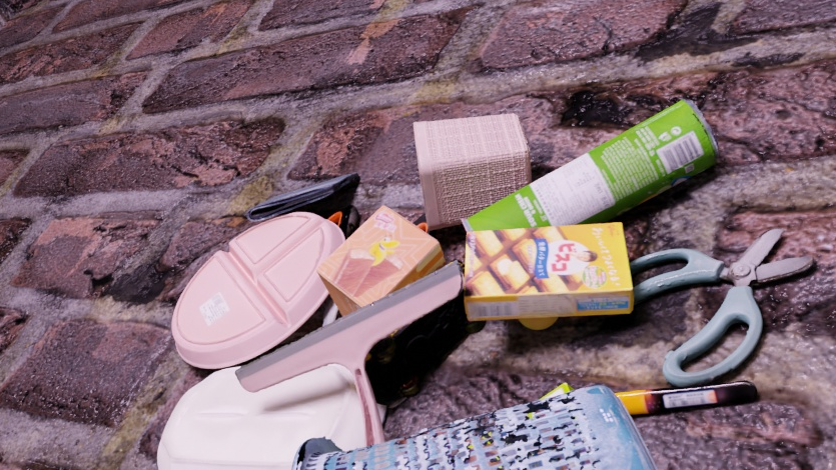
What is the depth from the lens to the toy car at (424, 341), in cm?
84.3
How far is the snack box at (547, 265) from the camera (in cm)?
79.4
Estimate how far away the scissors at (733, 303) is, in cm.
74.1
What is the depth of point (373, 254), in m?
0.84
